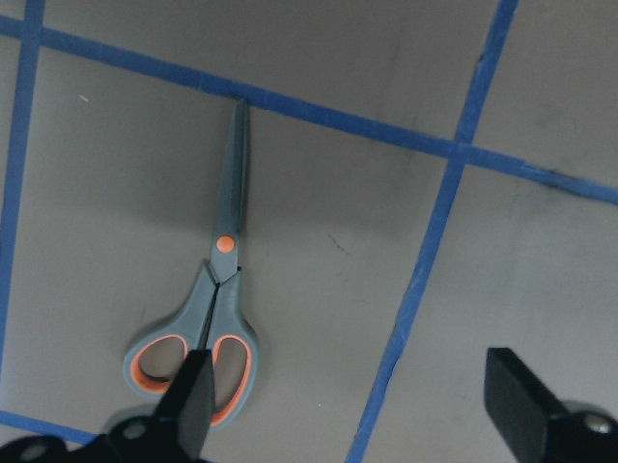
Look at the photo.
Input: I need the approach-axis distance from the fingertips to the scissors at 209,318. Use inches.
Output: 4.3
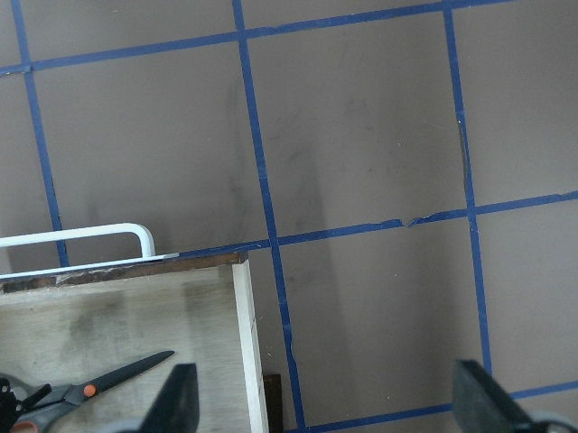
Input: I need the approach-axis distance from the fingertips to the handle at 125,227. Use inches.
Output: 7.5
